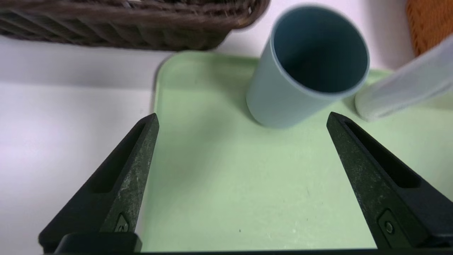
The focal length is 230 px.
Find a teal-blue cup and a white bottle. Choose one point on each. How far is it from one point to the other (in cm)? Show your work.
Teal-blue cup: at (301, 70), depth: about 23.1 cm
White bottle: at (400, 91), depth: about 21.1 cm
Gap in the image plane: about 8.9 cm
Depth gap = 23.1 - 21.1 = 2.0 cm
Distance = sqrt(gap in the image plane^2 + depth gap^2) = sqrt(8.9^2 + 2.0^2) = 9.1 cm
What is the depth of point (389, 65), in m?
0.29
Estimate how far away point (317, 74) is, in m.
0.21
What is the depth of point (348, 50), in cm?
16.9
